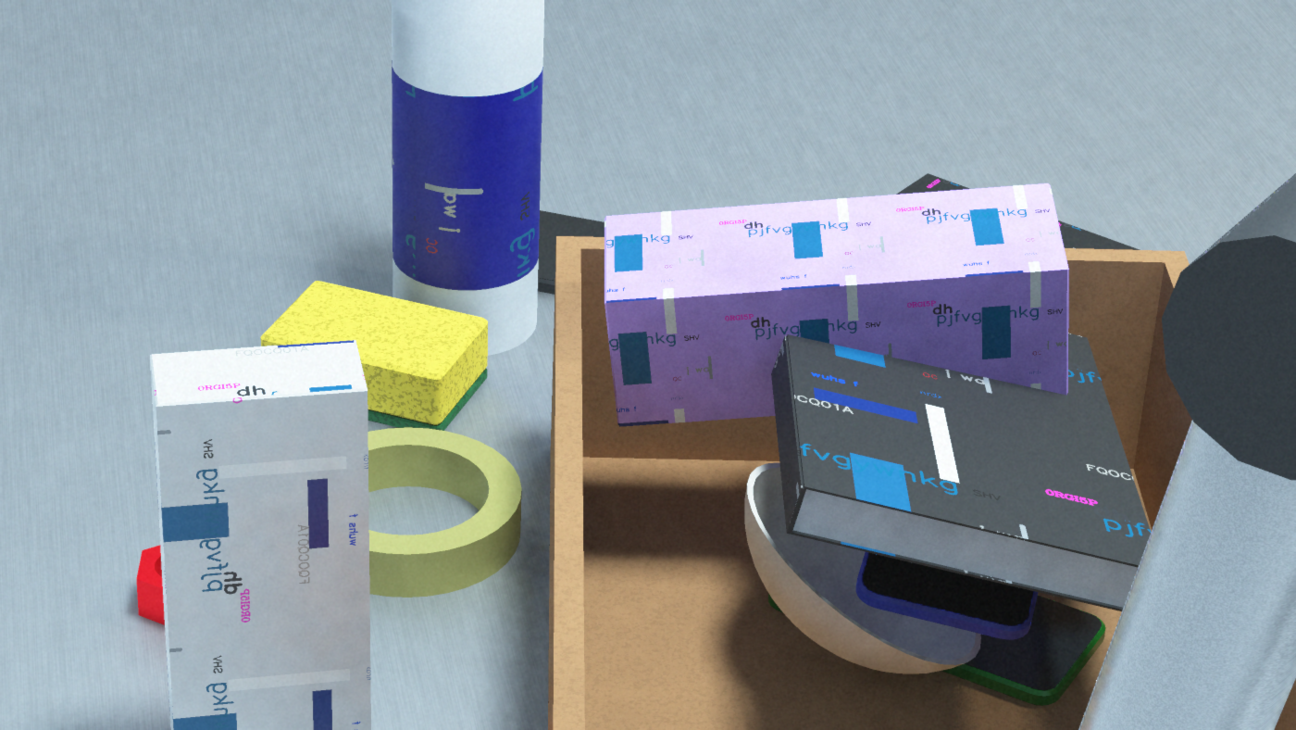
Find the distance between the book @ (959,470) and the camera. [metres]
1.21
Pick the nearer of point (1241,184) and point (957,713).
point (957,713)
checking depth order, point (732,562) or point (1090,159) nearer the camera?
point (732,562)
camera to the sponge @ (395,350) distance pls
[metres]
1.46
